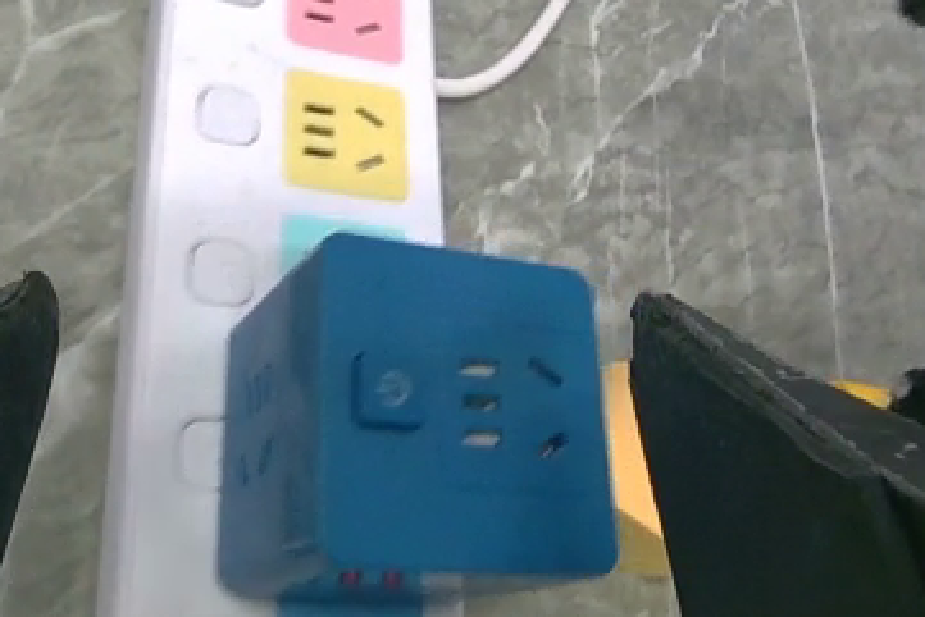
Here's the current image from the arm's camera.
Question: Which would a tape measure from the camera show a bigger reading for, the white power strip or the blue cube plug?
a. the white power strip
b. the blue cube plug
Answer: a.

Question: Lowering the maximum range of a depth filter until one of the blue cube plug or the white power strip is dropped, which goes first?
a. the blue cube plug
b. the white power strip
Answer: b.

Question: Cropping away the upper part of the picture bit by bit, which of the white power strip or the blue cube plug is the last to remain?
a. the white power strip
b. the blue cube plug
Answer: b.

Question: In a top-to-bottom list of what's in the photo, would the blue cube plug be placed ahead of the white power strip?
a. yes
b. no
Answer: b.

